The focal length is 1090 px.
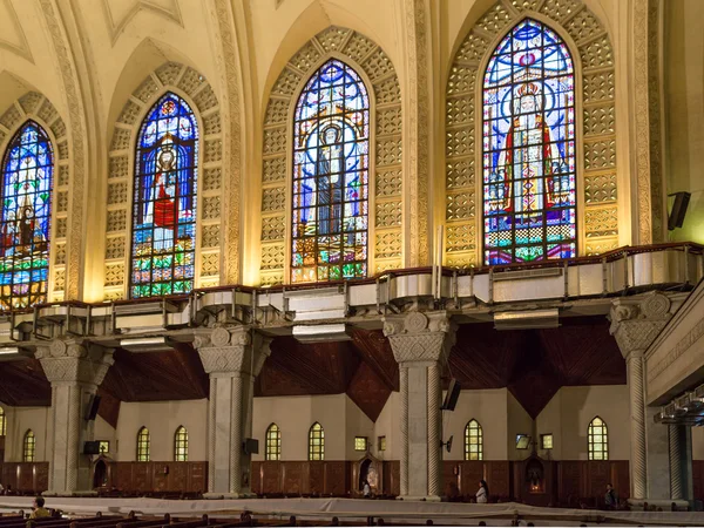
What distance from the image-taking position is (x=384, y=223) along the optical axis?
2478cm

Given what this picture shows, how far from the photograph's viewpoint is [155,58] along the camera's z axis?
28.3 m

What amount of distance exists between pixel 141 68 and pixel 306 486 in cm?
1165

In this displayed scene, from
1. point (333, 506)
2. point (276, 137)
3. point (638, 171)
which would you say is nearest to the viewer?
point (333, 506)

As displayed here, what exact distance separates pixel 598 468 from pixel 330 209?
8.68 metres

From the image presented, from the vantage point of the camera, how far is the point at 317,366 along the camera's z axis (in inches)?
1054

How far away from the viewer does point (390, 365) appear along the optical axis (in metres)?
25.5

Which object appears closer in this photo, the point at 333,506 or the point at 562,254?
the point at 333,506

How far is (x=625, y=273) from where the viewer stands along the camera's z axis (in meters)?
21.0

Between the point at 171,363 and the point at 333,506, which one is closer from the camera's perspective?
the point at 333,506

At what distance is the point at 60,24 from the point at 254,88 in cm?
524

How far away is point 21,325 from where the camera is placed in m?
27.0

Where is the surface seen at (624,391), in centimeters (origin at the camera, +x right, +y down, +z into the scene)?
(633, 296, 2523)

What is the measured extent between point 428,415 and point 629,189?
20.2 ft

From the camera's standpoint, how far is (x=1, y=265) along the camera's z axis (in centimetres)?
2945

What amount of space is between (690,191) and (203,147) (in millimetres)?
12025

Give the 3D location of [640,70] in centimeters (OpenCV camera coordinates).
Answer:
(589, -395, 2222)

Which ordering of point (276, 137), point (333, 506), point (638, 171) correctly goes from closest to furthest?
point (333, 506) < point (638, 171) < point (276, 137)

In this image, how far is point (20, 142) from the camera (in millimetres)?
30234

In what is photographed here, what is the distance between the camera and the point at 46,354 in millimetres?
26812

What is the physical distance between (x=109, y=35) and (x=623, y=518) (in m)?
18.1

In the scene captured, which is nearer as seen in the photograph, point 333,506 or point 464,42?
point 333,506

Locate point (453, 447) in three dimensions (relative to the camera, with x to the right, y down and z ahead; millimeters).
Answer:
(2466, 4461, 26406)
